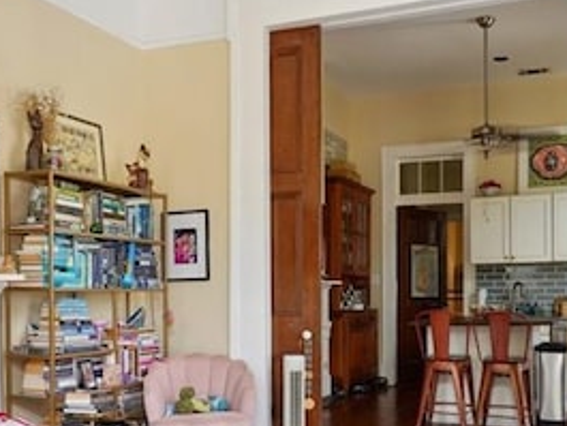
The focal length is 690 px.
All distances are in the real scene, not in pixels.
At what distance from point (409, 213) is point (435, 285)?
110 centimetres

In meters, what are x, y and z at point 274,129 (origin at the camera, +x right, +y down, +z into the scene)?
(-0.04, -0.55, 4.74)

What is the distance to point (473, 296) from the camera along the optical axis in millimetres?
7477

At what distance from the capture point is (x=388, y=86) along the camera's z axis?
7696 mm

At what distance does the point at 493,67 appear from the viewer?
6.93 meters

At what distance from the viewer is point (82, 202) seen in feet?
13.8

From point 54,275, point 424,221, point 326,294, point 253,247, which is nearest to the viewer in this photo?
point 54,275

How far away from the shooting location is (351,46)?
6458mm

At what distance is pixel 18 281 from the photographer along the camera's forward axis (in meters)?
3.65

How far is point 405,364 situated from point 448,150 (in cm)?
257

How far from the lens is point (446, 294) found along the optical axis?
8.72 metres

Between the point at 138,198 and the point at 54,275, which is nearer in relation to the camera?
the point at 54,275

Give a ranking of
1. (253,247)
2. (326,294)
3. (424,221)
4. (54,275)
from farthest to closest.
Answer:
(424,221) > (326,294) > (253,247) > (54,275)

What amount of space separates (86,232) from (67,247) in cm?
15

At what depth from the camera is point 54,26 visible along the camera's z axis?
4527mm

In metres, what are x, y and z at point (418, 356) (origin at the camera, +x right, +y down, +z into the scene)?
(1.69, 1.78, 8.37)

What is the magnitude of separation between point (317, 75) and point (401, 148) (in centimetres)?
341

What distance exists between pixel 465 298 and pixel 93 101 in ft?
15.0

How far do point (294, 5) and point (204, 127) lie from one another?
1.02m

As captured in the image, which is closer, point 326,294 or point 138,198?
point 138,198

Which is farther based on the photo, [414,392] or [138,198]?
[414,392]

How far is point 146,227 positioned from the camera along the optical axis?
15.5 ft

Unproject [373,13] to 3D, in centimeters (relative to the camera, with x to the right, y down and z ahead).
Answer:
(58, -125, 446)
